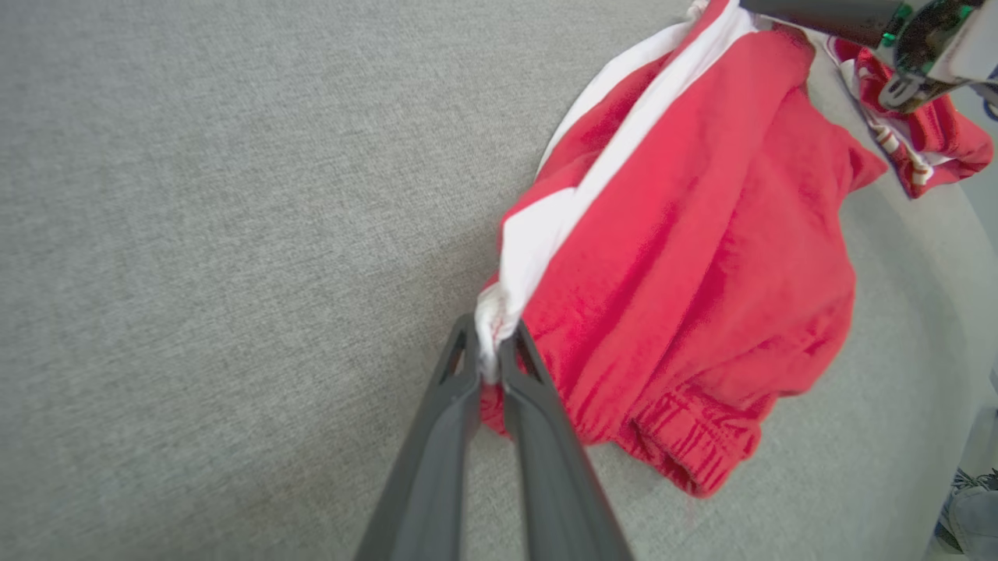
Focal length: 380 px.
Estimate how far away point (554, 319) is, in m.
0.117
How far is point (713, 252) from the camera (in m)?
0.135
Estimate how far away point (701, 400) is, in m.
0.130
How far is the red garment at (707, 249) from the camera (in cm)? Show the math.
Physical size ≈ 10.7 cm
Edge pixels: (614, 176), (836, 352)
Size in the image = √((836 − 614)² + (352 − 176)²) = 283 px
Distance = focal length × physical size / size in the image = 380 × 10.7 / 283 = 14.4 cm
